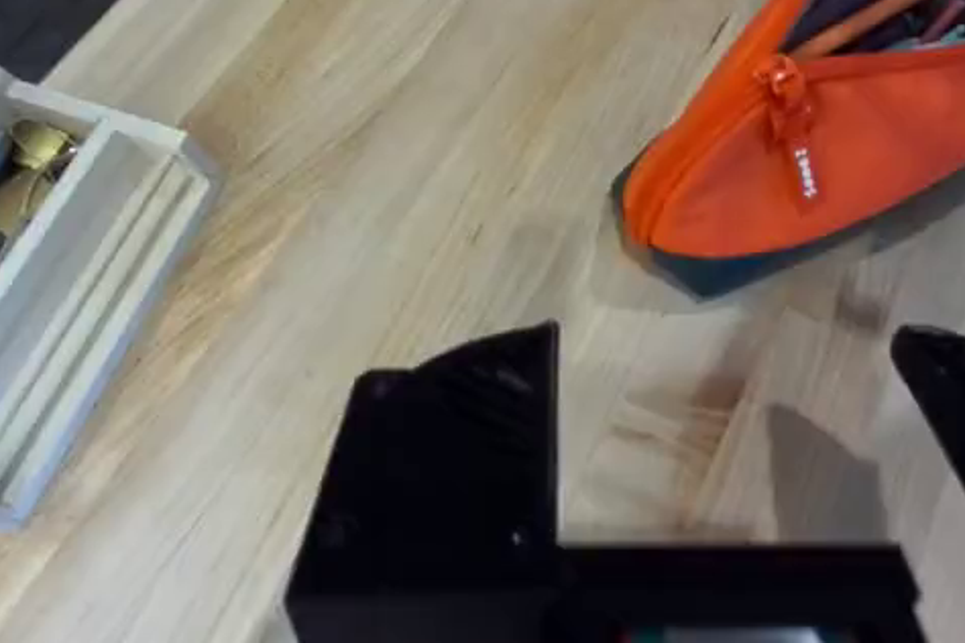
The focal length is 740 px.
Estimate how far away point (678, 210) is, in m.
0.30
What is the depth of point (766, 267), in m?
0.35
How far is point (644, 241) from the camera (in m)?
0.33
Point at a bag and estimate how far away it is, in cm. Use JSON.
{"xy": [807, 141], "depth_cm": 29.4}
